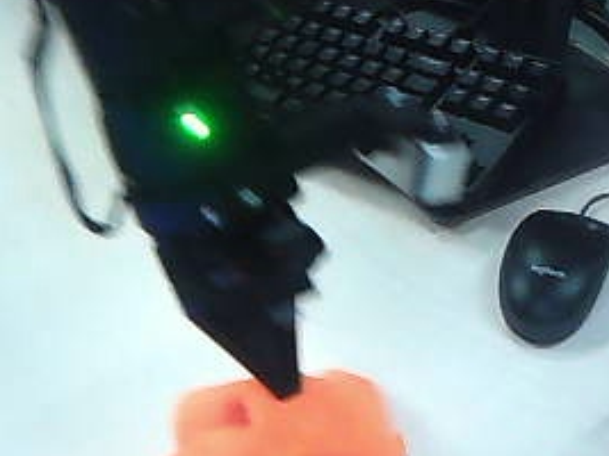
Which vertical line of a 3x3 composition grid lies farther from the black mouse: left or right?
left
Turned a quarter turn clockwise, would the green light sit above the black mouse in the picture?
yes
